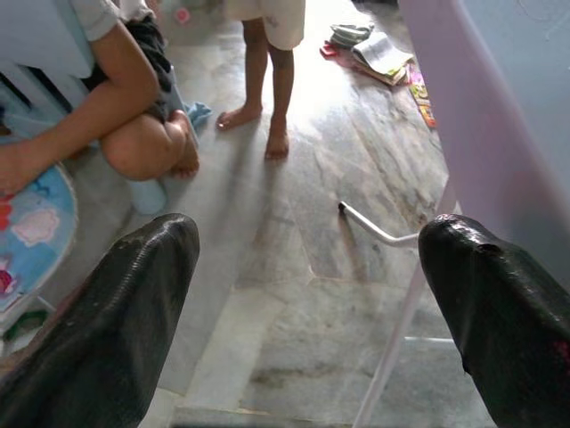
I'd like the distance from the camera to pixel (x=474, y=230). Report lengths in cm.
8.4 cm
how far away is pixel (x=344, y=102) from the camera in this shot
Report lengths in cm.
125.9 cm
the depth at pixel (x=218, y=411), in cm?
69.9 cm
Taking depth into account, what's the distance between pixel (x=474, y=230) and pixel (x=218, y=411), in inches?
29.2 in
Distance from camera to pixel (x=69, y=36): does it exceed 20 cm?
Yep
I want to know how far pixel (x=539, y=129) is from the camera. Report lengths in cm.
11.7 cm
